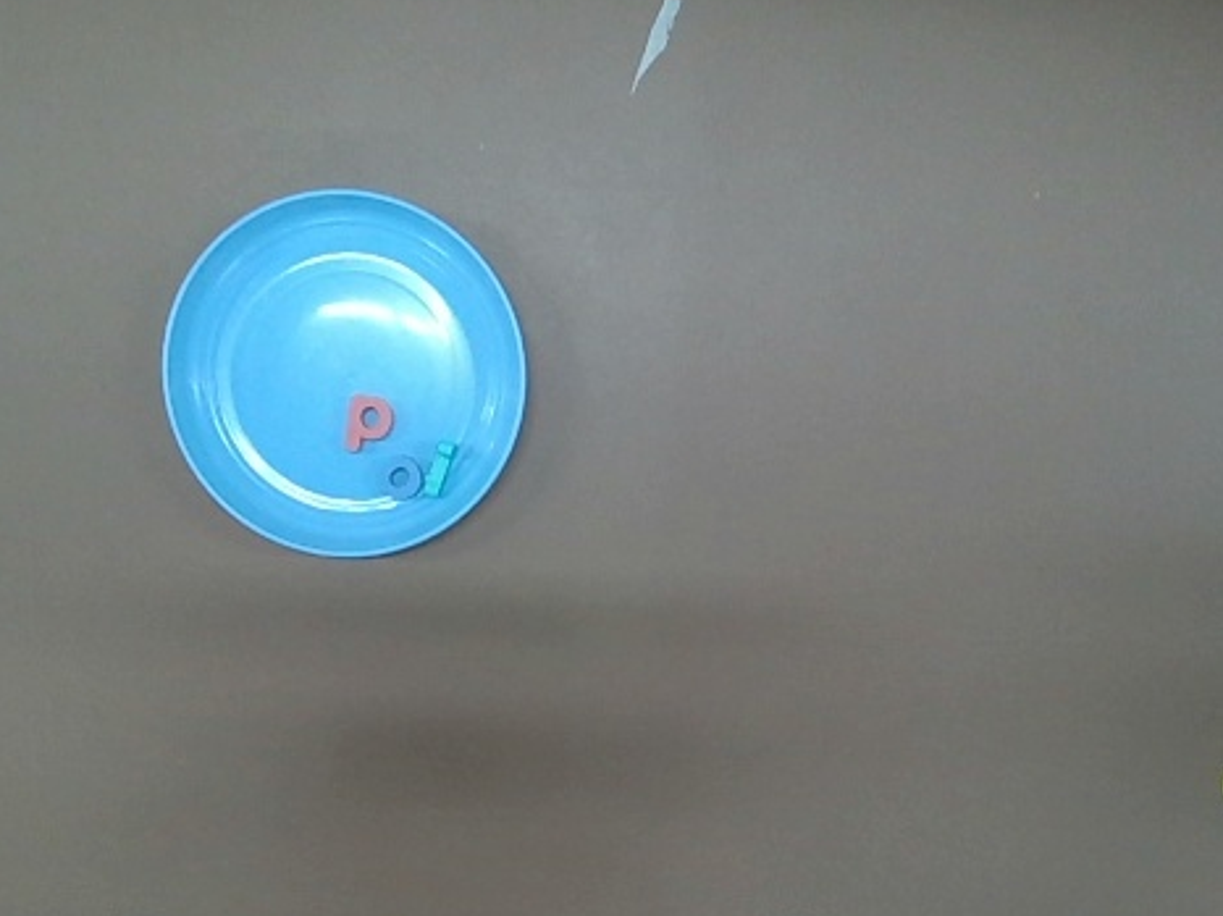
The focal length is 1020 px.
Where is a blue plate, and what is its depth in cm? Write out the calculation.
Location: (274, 313)
Endpoints: (213, 242), (477, 506)
Span in the image = √((477 - 213)² + (506 - 242)²) = 373 px
Actual span ≈ 20.0 cm
Distance = focal length · actual span / span in the image = 1020 · 20.0 / 373 = 54.7 cm
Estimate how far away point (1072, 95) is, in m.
0.558
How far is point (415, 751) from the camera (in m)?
0.612
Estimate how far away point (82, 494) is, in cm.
58.7
